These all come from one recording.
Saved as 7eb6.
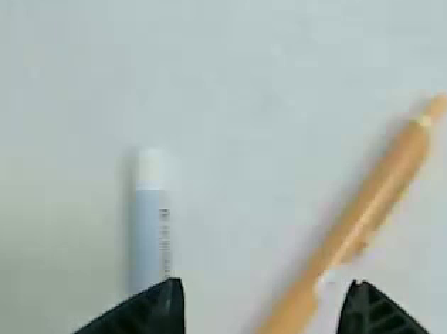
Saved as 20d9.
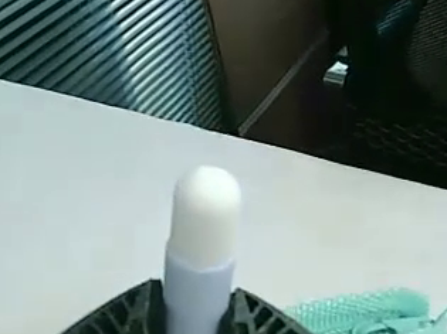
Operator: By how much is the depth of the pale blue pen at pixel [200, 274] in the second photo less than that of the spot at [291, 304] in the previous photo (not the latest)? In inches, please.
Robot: 2.7
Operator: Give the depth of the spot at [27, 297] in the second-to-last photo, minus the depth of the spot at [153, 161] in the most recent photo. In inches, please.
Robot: -12.0
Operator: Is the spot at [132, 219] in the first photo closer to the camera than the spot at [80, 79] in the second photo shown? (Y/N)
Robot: Y
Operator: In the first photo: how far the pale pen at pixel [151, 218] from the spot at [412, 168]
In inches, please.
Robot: 3.4
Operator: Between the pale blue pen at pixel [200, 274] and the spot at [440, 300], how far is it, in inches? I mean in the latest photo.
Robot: 12.0
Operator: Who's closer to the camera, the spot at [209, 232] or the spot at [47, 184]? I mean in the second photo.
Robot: spot at [209, 232]
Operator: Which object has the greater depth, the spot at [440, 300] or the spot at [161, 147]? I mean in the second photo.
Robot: spot at [161, 147]
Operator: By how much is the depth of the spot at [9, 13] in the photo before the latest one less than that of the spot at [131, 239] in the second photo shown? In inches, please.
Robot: 9.1
